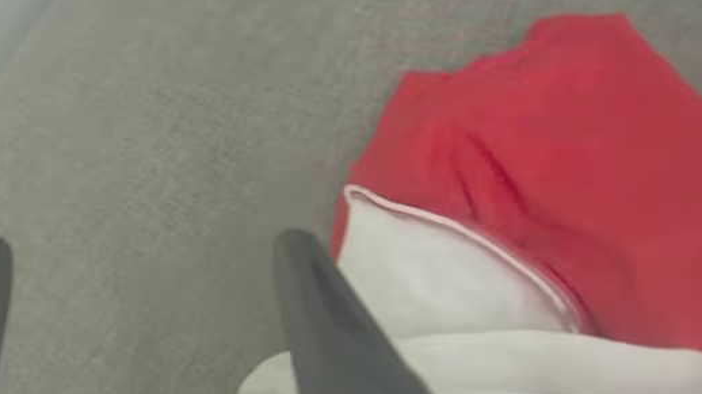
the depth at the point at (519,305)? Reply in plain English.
The range from the camera to the point at (519,305) is 19.6 centimeters.
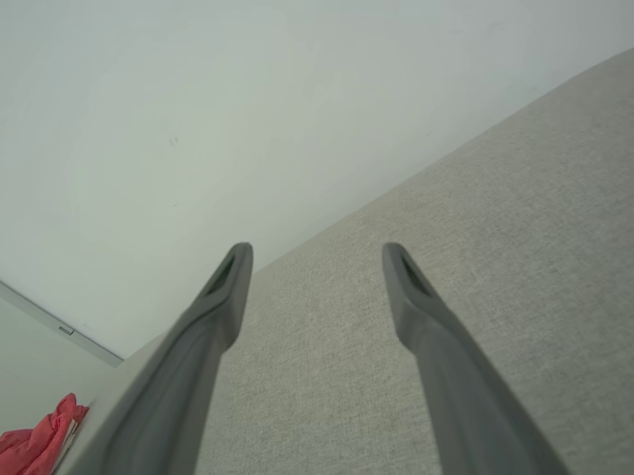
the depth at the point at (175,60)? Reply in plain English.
The range from the camera to the point at (175,60) is 53.2 centimeters.
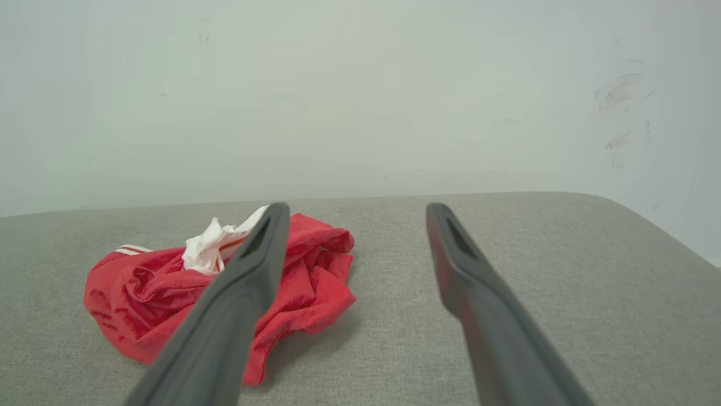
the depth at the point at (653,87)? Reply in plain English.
The range from the camera to the point at (653,87) is 59.1 centimeters.
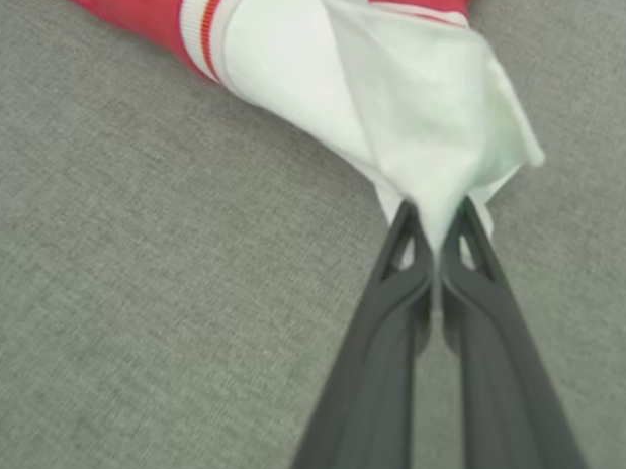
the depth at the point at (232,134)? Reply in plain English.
The range from the camera to the point at (232,134) is 17.9 centimeters.
